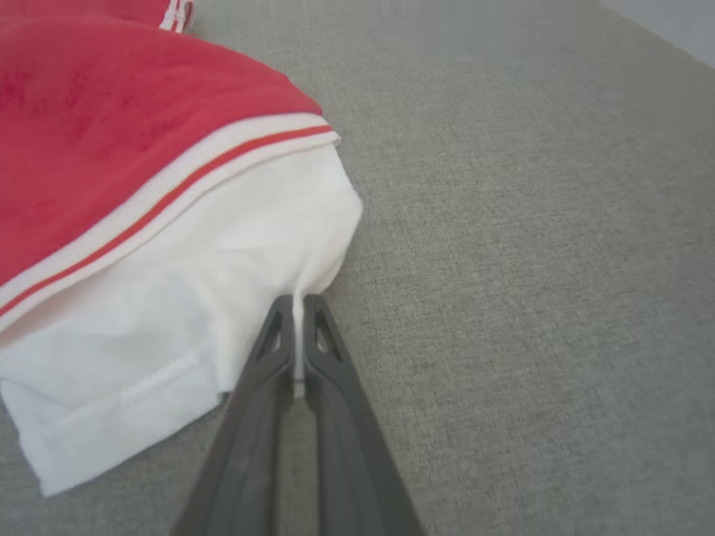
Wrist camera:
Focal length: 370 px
From this vantage point, how far off is the garment at (170, 298)? Report lengths in centimeters. No need to be exact.
=> 10 cm
the depth at point (680, 456)? Report lengths in centimeters. No need to be exact.
=> 11 cm
What's the front-to-back distance from point (74, 411) to point (379, 104), relative to the camera? Report lengths in centimeters. No need to be exact.
=> 9 cm
I want to know how far point (593, 80) is from the camera. Report lengths in centimeters. No need to be exact.
=> 21 cm
depth from camera for point (182, 127)
Report lengths in centimeters. No need to be exact.
=> 12 cm
